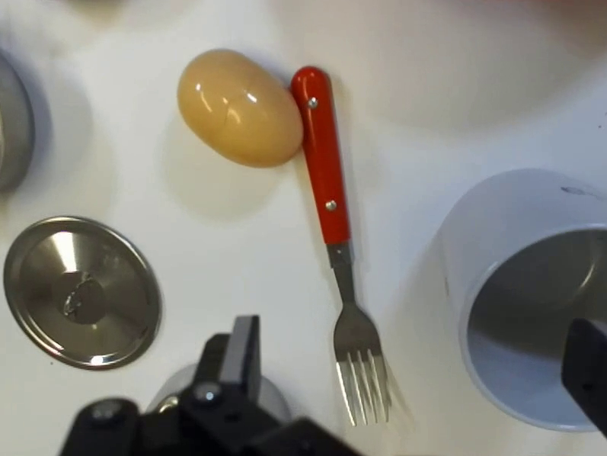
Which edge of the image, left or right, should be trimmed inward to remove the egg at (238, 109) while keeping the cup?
left
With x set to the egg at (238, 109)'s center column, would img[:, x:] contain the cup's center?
yes
